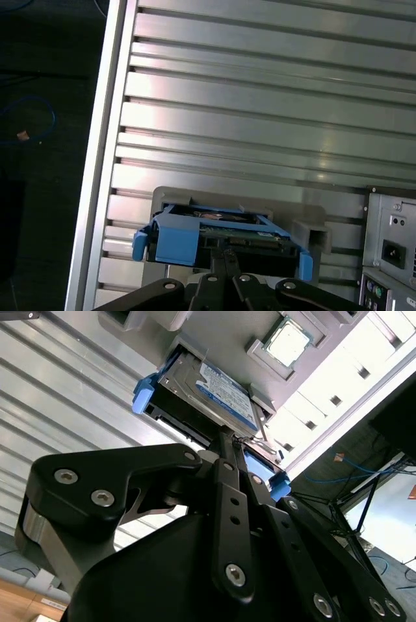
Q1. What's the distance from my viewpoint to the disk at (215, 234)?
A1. 7.0 inches

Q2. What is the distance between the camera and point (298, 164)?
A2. 13.0 inches

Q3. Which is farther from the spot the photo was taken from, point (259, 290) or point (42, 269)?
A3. Point (42, 269)

